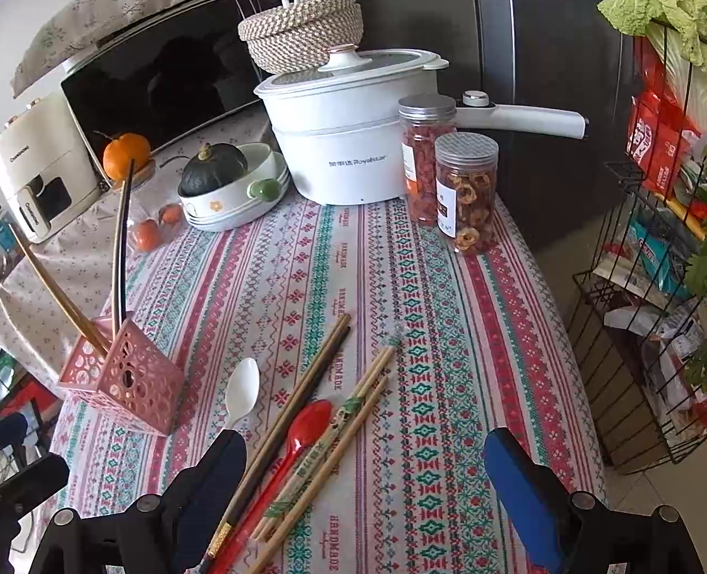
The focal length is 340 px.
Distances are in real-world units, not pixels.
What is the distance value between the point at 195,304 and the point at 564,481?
40.4cm

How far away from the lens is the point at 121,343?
22.2 centimetres

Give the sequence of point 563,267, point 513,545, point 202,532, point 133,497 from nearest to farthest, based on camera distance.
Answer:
point 202,532 < point 513,545 < point 133,497 < point 563,267

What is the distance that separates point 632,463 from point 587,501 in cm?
45.1

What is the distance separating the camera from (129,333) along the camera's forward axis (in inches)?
9.17

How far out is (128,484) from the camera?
22.6 centimetres

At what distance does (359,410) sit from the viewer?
24.5 cm

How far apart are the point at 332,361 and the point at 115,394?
0.187 m

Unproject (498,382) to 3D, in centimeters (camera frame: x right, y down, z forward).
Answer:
(11.3, 7.2, 23.7)

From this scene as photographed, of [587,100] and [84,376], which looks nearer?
[84,376]

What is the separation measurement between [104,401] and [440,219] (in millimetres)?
356

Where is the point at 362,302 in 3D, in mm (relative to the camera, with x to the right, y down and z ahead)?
(9, 15, 322)

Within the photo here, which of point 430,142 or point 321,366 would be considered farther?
point 430,142

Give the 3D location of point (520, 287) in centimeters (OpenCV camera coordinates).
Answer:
(16.1, -0.4, 29.8)

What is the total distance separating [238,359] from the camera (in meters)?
0.305

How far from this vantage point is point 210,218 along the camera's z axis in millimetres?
424

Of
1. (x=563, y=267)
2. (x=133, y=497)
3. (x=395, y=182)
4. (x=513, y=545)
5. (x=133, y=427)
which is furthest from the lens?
(x=563, y=267)

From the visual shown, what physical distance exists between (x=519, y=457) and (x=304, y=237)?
1.195 ft

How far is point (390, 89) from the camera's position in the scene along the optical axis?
30.7 cm

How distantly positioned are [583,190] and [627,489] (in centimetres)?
67.3

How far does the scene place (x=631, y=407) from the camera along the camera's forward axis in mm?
306

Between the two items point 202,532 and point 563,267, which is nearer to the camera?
point 202,532

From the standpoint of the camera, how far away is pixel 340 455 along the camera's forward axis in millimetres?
220
